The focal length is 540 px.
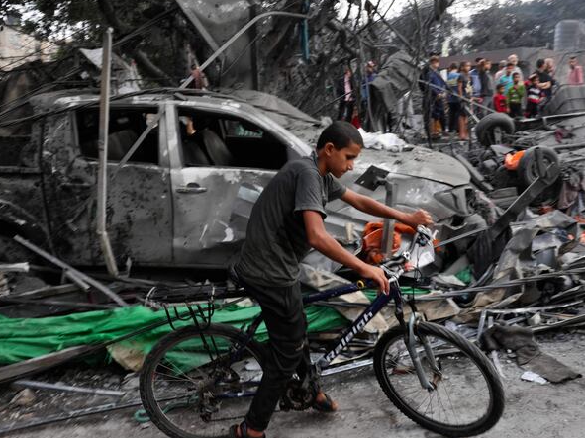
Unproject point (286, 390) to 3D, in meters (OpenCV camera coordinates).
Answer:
(-0.03, 0.96, 3.04)

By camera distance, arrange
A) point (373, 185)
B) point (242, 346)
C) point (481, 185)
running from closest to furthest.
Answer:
1. point (242, 346)
2. point (373, 185)
3. point (481, 185)

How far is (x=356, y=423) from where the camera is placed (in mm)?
3225

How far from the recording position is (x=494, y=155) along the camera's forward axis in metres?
7.52

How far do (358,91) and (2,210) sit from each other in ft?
16.8

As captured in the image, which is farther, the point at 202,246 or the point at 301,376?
the point at 202,246

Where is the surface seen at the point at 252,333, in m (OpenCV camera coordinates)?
(-0.22, 0.63, 2.98)

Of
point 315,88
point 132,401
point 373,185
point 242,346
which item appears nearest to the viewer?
point 242,346

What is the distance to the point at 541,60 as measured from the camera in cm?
1075

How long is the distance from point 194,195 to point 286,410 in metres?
2.21

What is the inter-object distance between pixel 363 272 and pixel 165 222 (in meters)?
2.63

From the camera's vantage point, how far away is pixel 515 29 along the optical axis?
2686 centimetres

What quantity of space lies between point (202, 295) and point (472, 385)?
5.02ft

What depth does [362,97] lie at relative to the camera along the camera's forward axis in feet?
27.5

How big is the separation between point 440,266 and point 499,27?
24763mm

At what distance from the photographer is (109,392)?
372cm

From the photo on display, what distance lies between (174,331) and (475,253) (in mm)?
2968

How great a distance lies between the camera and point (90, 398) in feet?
12.2

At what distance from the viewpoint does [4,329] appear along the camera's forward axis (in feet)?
13.1

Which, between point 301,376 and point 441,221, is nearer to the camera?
point 301,376

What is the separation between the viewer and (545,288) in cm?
438

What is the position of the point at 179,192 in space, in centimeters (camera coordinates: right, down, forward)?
(-97, -23, 469)

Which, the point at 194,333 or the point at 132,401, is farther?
the point at 132,401
